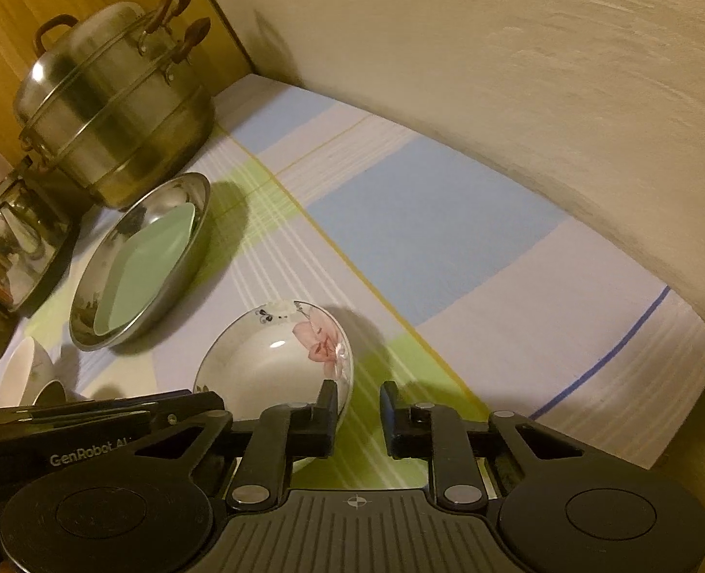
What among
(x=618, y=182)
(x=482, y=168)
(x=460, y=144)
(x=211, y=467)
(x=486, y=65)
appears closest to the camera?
(x=211, y=467)

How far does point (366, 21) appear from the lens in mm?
241

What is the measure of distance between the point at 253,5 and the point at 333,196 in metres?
0.379

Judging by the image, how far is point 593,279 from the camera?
165 millimetres

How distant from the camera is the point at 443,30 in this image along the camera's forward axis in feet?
0.602

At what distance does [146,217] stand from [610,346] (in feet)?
1.479

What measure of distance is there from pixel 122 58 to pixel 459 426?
1.653ft

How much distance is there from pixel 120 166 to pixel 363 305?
40.7 centimetres

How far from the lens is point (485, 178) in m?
0.235

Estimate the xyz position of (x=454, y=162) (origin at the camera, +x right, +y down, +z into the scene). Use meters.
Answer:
(0.077, -0.095, 0.255)

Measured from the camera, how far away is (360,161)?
0.980 feet

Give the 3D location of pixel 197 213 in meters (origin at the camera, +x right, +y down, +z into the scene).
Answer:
(-0.150, -0.072, 0.324)

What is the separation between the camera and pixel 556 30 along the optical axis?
11.8 centimetres

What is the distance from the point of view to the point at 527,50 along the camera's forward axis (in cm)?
14.3

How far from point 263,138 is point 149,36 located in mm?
224

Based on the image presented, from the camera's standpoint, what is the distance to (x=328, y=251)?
0.250 metres

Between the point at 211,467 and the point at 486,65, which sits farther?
the point at 486,65

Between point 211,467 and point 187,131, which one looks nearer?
point 211,467

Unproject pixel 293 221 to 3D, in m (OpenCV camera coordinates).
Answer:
(-0.047, -0.052, 0.285)

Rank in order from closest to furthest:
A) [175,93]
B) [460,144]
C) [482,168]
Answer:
1. [482,168]
2. [460,144]
3. [175,93]

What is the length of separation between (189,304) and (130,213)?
0.199 meters

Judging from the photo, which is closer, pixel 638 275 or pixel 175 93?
pixel 638 275

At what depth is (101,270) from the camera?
35.2cm
